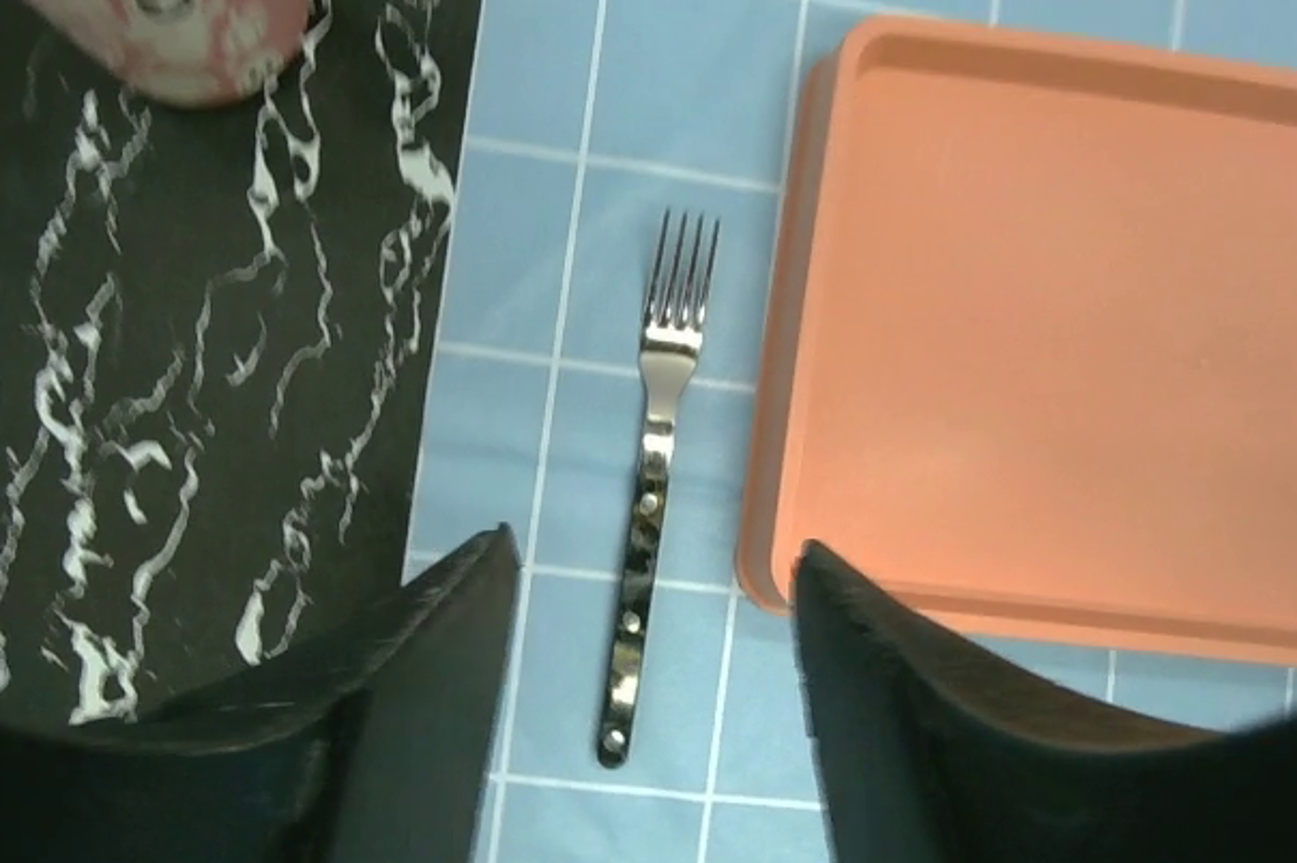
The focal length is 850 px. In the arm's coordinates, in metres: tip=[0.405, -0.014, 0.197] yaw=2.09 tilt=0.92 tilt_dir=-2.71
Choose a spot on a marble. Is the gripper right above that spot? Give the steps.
Marble: at (213, 282)
Where the gripper would land: (605, 517)
Offset right in the image: about -0.150 m
Offset up in the image: about 0.089 m
Image right, in the arm's axes = (cos(yaw), sin(yaw)) = (cos(2.09), sin(2.09)) = (-0.496, 0.868)
Image up, in the arm's axes = (-sin(yaw), cos(yaw)) = (-0.868, -0.496)
Move = offset right * image right + offset up * image up = -0.150 * (-0.496, 0.868) + 0.089 * (-0.868, -0.496) = (-0.003, -0.174) m
Goal = tip + move = (0.405, -0.014) + (-0.003, -0.174) = (0.402, -0.188) m
Distance to move = sqrt((-0.003)^2 + (-0.174)^2) = 0.174 m
Lined up (within 0.02 m)? 0.174 >= 0.02, so no
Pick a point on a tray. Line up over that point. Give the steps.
Tray: at (1057, 402)
Where the gripper would land: (605, 517)
Offset right in the image: about 0.180 m
Offset up in the image: about 0.047 m
Image right, in the arm's axes = (cos(yaw), sin(yaw)) = (cos(2.09), sin(2.09)) = (-0.496, 0.868)
Image up, in the arm's axes = (-sin(yaw), cos(yaw)) = (-0.868, -0.496)
Move = offset right * image right + offset up * image up = 0.180 * (-0.496, 0.868) + 0.047 * (-0.868, -0.496) = (-0.130, 0.133) m
Goal = tip + move = (0.405, -0.014) + (-0.130, 0.133) = (0.275, 0.119) m
Distance to move = sqrt((-0.130)^2 + 0.133^2) = 0.186 m
Lined up before the move (within 0.02 m)? 0.186 >= 0.02, so no
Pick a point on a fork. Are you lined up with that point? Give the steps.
Fork: at (681, 273)
Where the gripper would land: (605, 517)
Offset right in the image: about 0.029 m
Offset up in the image: about 0.097 m
Image right, in the arm's axes = (cos(yaw), sin(yaw)) = (cos(2.09), sin(2.09)) = (-0.496, 0.868)
Image up, in the arm's axes = (-sin(yaw), cos(yaw)) = (-0.868, -0.496)
Move = offset right * image right + offset up * image up = 0.029 * (-0.496, 0.868) + 0.097 * (-0.868, -0.496) = (-0.099, -0.023) m
Goal = tip + move = (0.405, -0.014) + (-0.099, -0.023) = (0.306, -0.037) m
Distance to move = sqrt((-0.099)^2 + (-0.023)^2) = 0.102 m
Lined up (within 0.02 m)? 0.102 >= 0.02, so no
